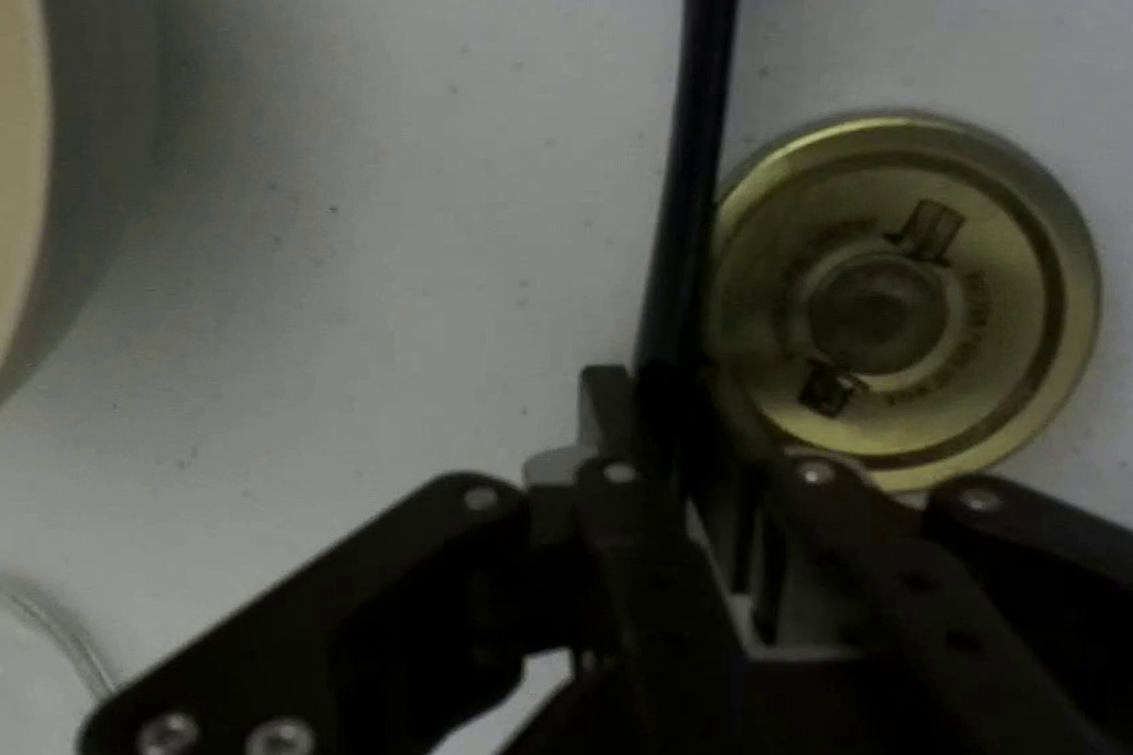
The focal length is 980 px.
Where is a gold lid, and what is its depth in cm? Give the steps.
Position in the image: (981, 374)
Opposite edges: (713, 230), (1086, 365)
Span in pixels = √((1086 − 713)² + (365 − 230)²) = 397 px
Physical span ≈ 6.4 cm
Depth = focal length × physical span ÷ span in pixels = 980 × 6.4 ÷ 397 = 15.8 cm
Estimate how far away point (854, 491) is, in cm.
12.5
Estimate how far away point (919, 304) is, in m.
0.16
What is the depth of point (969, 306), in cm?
16.2
